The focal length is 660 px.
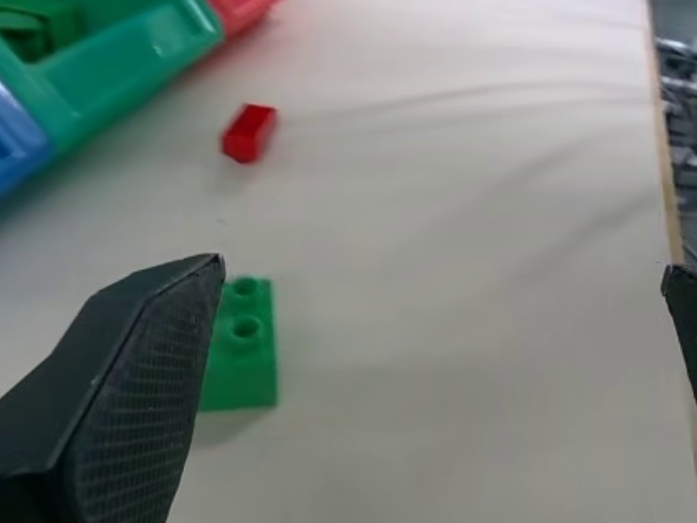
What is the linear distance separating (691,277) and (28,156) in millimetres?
193

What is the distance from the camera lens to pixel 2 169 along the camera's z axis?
7.89 inches

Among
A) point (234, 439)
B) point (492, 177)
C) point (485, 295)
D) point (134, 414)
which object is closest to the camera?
point (134, 414)

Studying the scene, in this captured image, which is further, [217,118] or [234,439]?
[217,118]

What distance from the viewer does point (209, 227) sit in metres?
0.240

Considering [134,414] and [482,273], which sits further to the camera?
[482,273]

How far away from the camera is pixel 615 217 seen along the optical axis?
0.257 m

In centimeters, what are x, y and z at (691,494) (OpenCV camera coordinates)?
(9.0, 6.1, 16.6)

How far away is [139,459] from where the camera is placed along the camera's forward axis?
72 mm

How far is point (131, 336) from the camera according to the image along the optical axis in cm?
7.1

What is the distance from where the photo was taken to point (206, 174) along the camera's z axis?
265 mm

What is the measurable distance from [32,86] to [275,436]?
139mm

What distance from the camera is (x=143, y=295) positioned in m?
0.078

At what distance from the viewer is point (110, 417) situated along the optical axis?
6.6 cm

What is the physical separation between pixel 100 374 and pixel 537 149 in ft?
0.856

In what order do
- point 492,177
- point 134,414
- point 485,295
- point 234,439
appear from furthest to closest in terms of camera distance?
point 492,177
point 485,295
point 234,439
point 134,414

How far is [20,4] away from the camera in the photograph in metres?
0.308

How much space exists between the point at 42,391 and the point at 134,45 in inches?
8.89

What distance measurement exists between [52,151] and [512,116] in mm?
207

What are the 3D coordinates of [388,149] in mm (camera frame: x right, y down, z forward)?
(18, -49, 286)

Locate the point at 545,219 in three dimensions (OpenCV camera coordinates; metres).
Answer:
(0.078, -0.017, 0.253)

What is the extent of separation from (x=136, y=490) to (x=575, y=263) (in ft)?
0.640
